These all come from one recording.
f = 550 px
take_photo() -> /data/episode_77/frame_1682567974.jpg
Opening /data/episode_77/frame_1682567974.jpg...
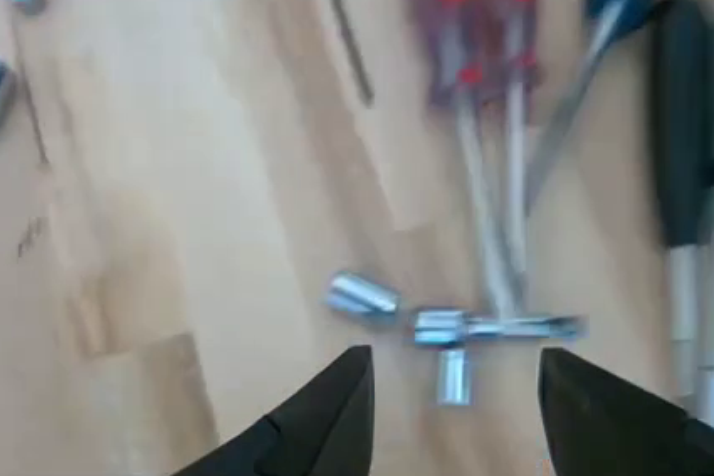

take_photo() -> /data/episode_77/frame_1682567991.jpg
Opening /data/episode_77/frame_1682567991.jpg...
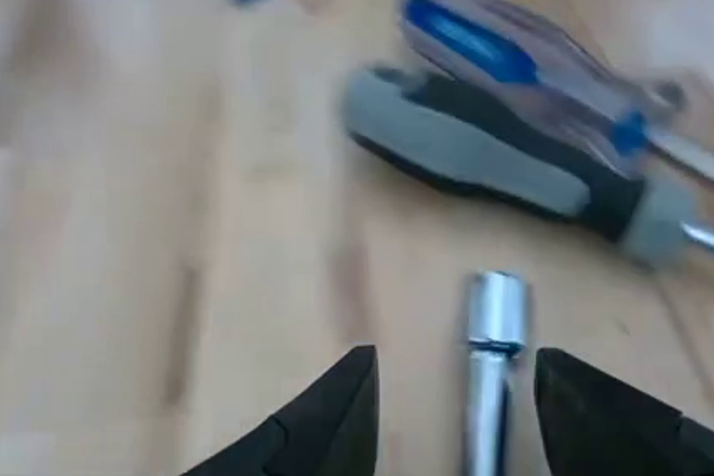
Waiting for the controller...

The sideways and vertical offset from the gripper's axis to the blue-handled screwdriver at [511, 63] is 2.0 cm right and 6.0 cm up.
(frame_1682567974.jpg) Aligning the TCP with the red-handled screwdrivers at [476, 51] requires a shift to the right.
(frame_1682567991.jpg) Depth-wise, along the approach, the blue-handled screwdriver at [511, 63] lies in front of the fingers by 8.0 cm.
